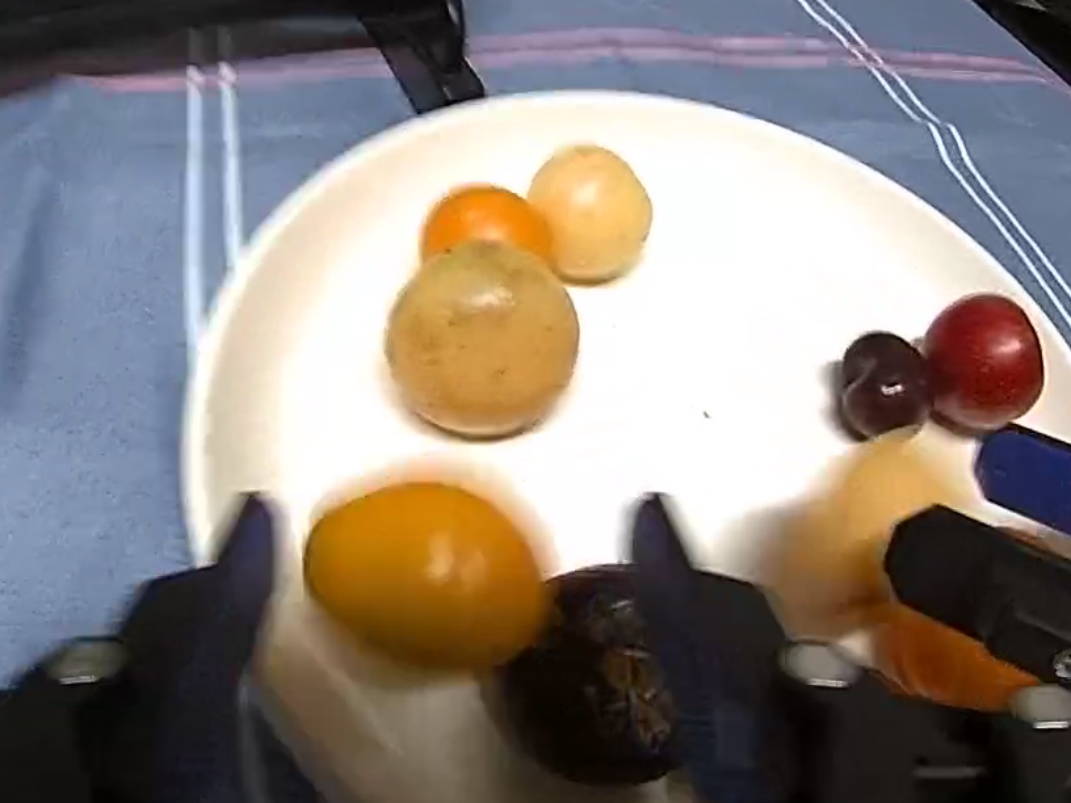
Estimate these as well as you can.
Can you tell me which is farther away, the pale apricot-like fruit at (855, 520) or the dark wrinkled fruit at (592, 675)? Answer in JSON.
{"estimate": "pale apricot-like fruit"}
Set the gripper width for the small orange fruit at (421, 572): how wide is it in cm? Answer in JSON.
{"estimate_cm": 4.2}
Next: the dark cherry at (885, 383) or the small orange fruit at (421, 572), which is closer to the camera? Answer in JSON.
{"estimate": "small orange fruit"}
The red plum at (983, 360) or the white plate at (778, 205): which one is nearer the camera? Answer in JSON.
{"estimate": "red plum"}
